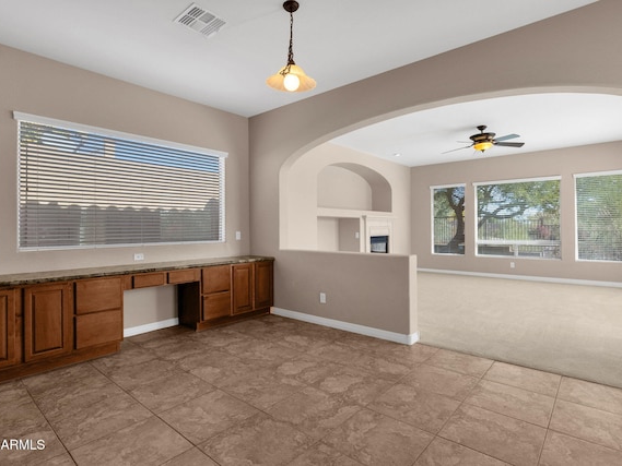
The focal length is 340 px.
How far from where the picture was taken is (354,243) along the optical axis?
7.82 meters

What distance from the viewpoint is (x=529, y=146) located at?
717 cm

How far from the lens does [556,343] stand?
3.60 m

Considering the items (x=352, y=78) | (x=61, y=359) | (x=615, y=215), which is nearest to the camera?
(x=61, y=359)

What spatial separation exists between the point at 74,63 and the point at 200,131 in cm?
151

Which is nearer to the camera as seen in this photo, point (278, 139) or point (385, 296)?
point (385, 296)

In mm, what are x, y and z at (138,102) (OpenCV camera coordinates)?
(-2063, -1571, 4106)

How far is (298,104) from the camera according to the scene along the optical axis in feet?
15.2

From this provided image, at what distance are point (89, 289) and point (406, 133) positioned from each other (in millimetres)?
5323

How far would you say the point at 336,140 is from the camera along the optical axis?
6544 mm

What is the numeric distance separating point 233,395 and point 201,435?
1.66 feet

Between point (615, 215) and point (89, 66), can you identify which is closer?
point (89, 66)

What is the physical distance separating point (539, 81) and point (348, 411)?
3011 millimetres

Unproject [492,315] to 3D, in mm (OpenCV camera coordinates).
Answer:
(2518, 1150, 4681)

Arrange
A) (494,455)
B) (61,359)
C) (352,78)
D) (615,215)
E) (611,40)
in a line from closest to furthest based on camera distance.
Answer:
1. (494,455)
2. (611,40)
3. (61,359)
4. (352,78)
5. (615,215)

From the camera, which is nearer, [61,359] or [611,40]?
[611,40]

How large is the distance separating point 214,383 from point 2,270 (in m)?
2.31

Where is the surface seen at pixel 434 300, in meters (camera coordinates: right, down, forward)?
(2.08, 1.14, 5.70)

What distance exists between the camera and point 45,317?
119 inches

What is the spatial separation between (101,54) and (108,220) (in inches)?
67.9

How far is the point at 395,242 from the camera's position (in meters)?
8.85

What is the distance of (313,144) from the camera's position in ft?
14.8

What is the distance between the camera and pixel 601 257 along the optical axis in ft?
22.9
